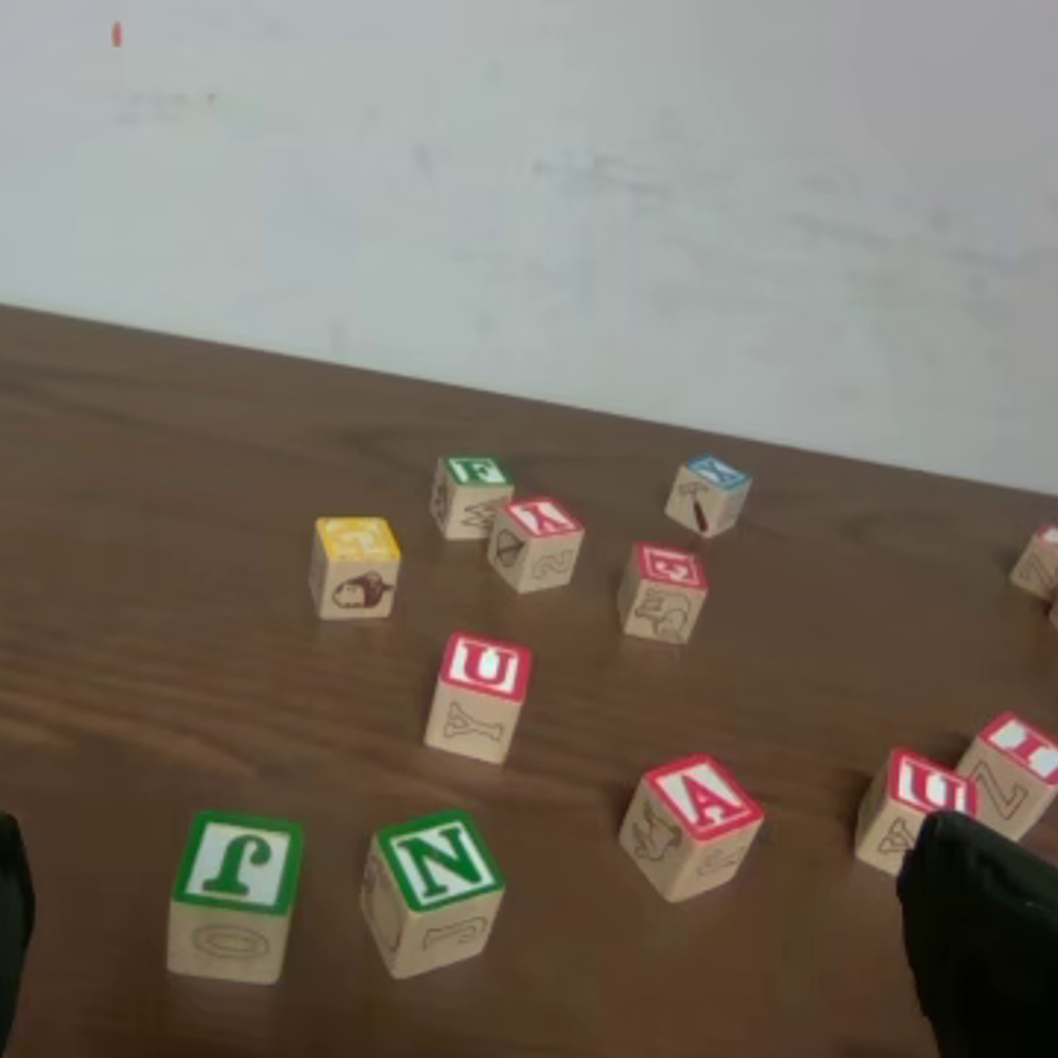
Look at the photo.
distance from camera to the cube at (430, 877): 25.5 centimeters.
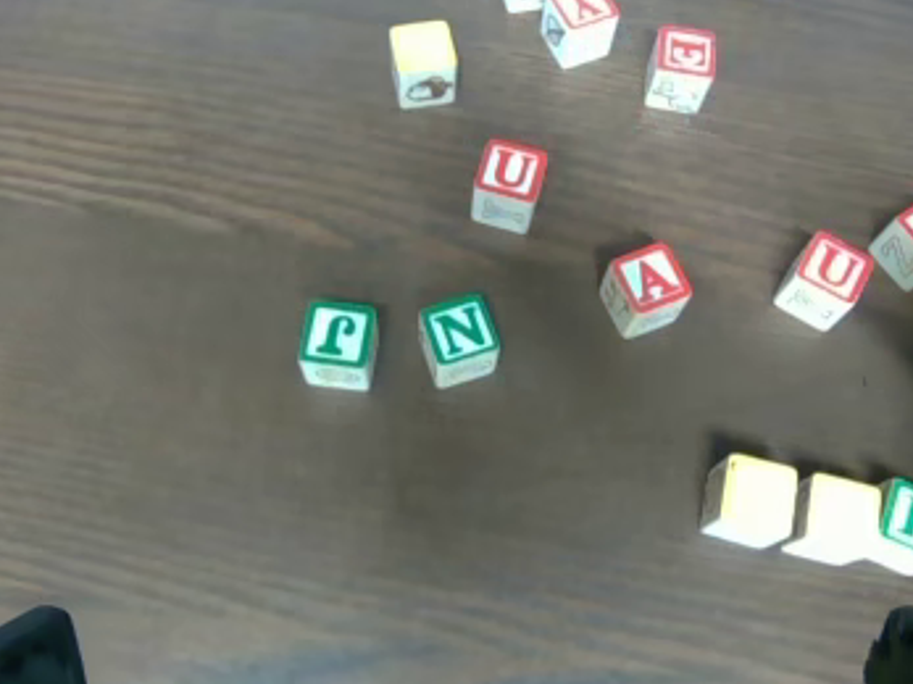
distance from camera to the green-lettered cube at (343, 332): 37.4 centimeters.
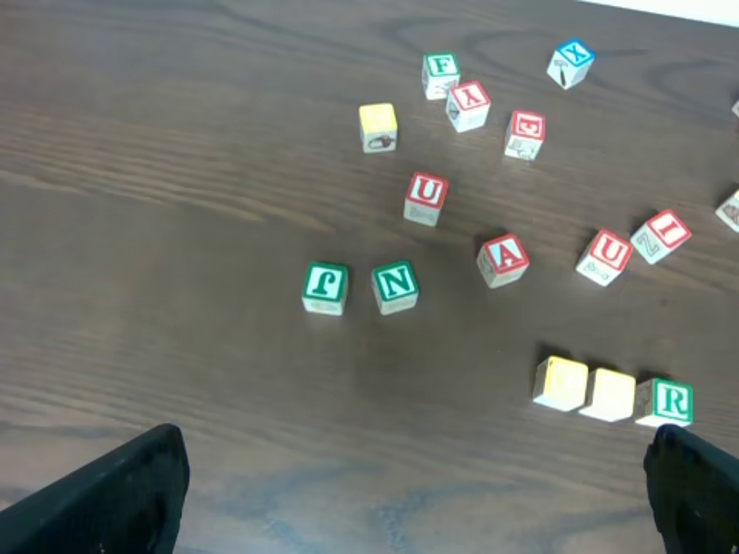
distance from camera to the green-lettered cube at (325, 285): 37.7 centimeters.
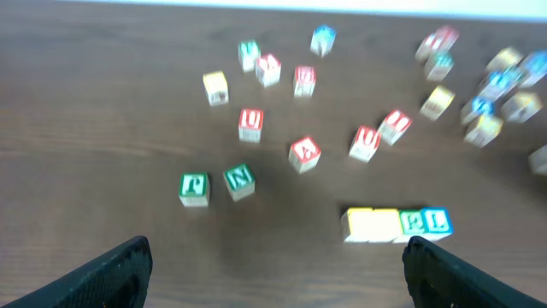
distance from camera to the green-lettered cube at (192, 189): 31.7 centimeters.
